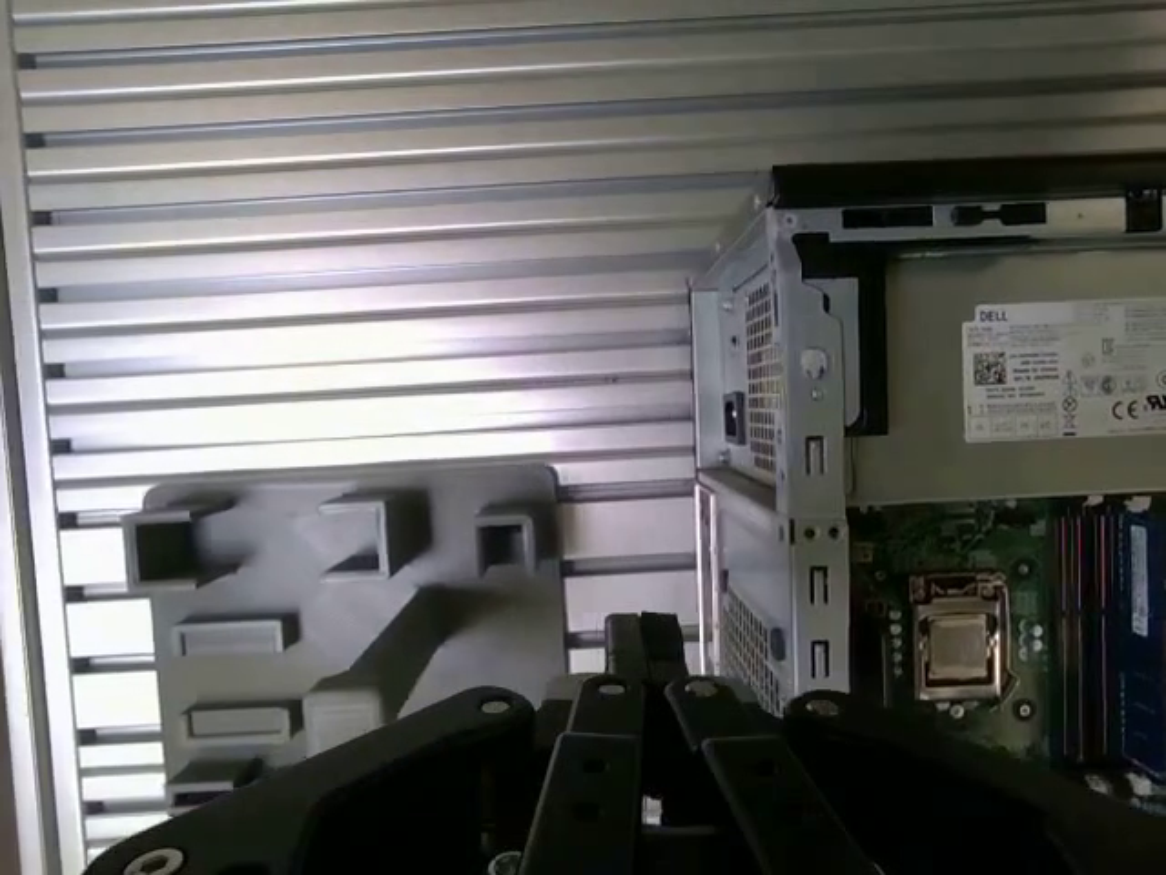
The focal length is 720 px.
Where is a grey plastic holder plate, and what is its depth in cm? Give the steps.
Position in the image: (325, 609)
Edge pixels: (155, 634), (564, 598)
Span in pixels = √((564 - 155)² + (634 - 598)²) = 411 px
Real span ≈ 21.7 cm
Distance from the camera = focal length × real span / span in pixels = 720 × 21.7 / 411 = 38.0 cm
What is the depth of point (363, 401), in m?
0.378
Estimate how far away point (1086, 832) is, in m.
0.077
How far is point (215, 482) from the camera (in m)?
0.376
